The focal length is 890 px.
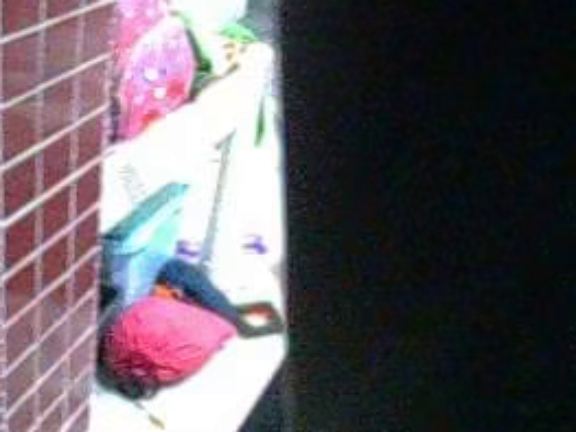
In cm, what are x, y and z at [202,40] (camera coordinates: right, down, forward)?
(-10.2, -21.8, 111.8)

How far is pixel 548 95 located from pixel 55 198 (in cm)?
70.9

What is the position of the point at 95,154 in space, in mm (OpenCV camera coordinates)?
(-160, -53, 776)

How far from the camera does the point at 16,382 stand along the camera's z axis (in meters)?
0.780

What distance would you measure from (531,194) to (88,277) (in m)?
0.814

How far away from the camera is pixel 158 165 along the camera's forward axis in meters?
1.004

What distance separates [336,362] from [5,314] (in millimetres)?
695

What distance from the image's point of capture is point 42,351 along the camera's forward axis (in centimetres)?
80.6

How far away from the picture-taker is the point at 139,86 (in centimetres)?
93.8

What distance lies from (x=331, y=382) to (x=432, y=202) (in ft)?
0.054

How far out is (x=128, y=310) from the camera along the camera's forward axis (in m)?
1.220

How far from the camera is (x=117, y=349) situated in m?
1.180

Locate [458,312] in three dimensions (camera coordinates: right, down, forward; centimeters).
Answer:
(1.2, 0.6, 6.0)

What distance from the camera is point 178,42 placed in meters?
1.004

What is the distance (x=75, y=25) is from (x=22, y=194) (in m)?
0.130

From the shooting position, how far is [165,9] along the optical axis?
0.999 meters

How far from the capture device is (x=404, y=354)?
2.45 inches
